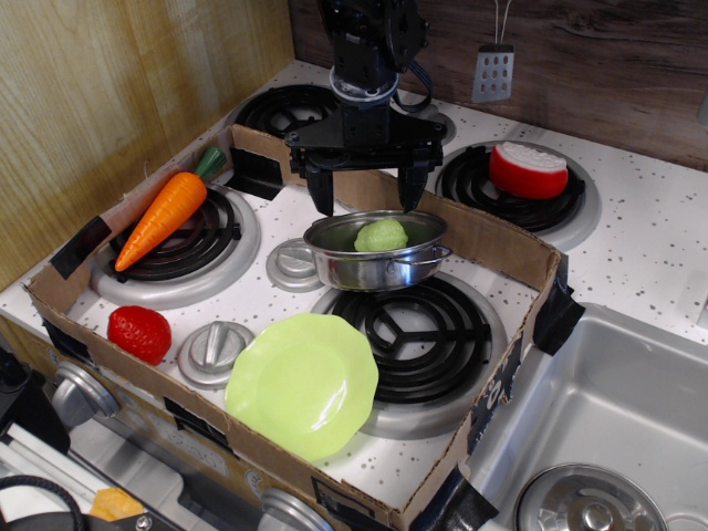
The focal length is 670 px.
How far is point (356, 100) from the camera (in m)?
0.38
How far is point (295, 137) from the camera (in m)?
0.43
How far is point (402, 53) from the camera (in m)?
0.36
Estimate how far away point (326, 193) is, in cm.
44.9
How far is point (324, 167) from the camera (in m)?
0.43
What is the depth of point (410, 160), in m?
0.44
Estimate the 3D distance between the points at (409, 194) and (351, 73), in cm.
10.5
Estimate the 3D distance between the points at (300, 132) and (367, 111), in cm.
5.4
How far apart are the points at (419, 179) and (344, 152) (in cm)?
5.3
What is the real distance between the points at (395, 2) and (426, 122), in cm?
10.9
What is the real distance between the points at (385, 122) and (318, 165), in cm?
5.5
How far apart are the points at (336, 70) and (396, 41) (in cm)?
4.4
